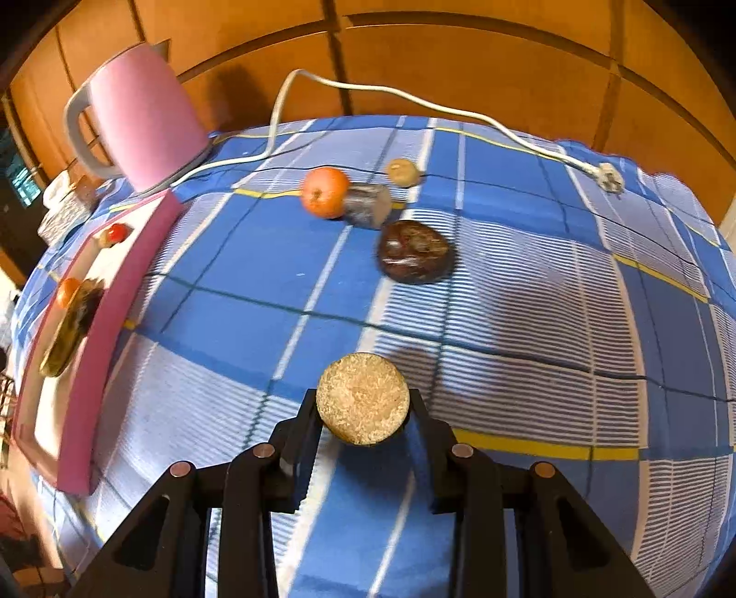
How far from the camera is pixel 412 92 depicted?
290mm

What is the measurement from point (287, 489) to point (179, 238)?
0.760 ft

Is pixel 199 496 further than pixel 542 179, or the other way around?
pixel 542 179

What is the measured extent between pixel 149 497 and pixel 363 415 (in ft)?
0.26

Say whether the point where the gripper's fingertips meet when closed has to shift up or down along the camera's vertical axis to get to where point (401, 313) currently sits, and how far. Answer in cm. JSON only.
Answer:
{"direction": "up", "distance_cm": 4.0}

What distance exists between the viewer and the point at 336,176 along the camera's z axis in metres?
0.18

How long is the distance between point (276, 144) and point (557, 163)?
1.121 feet

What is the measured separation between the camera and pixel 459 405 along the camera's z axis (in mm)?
123

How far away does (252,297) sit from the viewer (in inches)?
6.67

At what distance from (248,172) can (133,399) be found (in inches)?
9.74

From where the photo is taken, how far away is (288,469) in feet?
0.23

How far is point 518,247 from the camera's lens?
16.9cm

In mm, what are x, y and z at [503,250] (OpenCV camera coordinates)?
(95, -47, 170)

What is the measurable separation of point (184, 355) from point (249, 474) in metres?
0.12

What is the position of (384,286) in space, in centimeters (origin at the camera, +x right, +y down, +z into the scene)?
(1.3, -2.0, 16.4)

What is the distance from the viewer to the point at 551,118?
9.64 inches

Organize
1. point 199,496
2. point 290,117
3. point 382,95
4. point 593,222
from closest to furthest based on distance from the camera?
point 199,496 → point 593,222 → point 382,95 → point 290,117

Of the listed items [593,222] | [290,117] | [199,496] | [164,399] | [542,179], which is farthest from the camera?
[290,117]

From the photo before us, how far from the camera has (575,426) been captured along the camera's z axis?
0.11 m

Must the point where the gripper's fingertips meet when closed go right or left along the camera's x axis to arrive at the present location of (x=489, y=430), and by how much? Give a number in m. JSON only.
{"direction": "right", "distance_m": 0.058}

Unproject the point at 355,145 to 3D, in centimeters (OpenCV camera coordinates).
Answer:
(-0.7, -19.1, 26.5)

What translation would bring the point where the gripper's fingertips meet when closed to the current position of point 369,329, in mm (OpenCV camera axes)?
(3, -32, 21)

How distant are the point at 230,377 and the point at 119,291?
0.14 m

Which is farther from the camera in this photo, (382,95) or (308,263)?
(382,95)

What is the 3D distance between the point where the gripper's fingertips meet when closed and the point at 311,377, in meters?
0.03

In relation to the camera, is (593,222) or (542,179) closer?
(593,222)

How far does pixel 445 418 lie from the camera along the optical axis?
12.0cm
